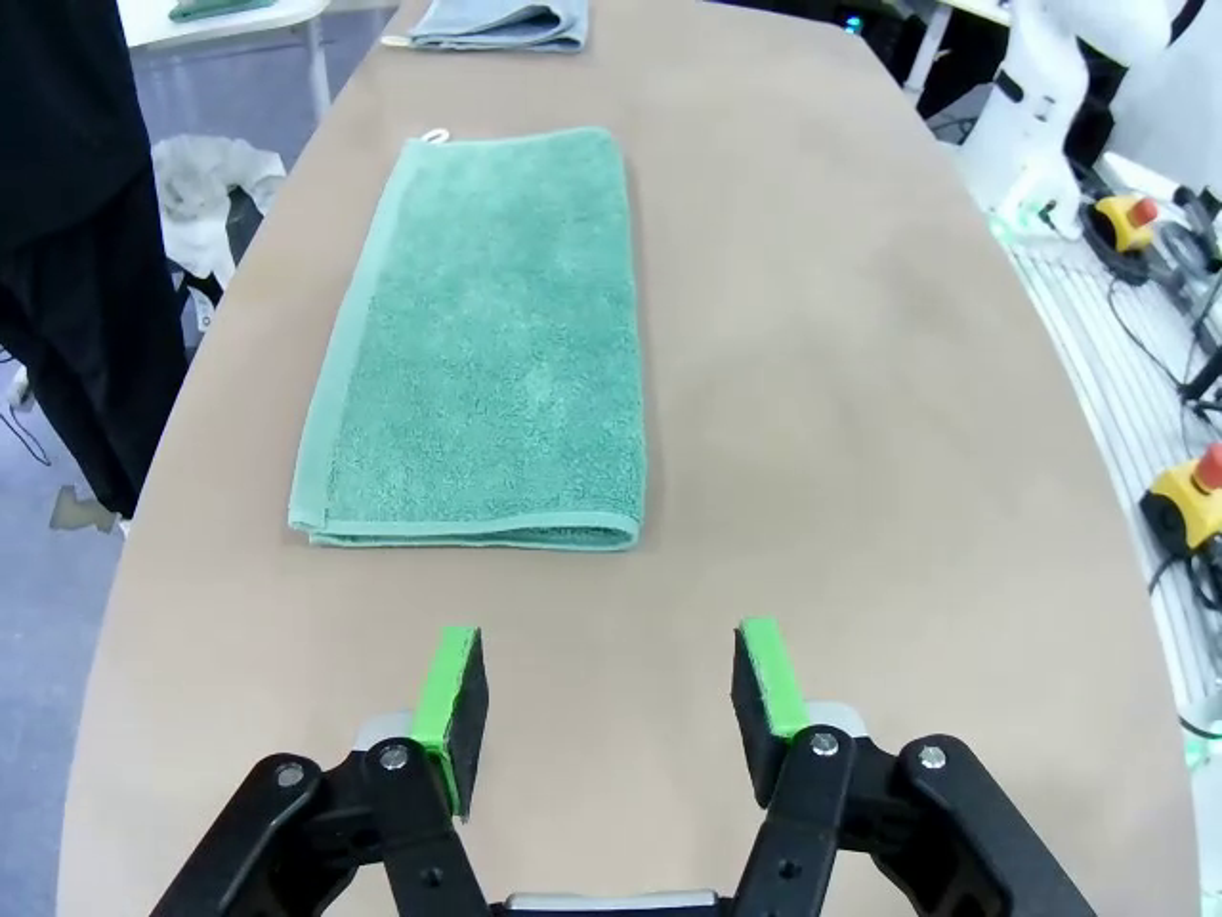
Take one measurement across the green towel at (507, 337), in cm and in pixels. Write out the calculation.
Physical span ≈ 17.9 cm
Endpoints: (332, 334), (636, 340)
Apparent span = √((636 − 332)² + (340 − 334)²) = 304 px
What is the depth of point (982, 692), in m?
0.302
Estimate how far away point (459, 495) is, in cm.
33.4
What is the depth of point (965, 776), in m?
0.090
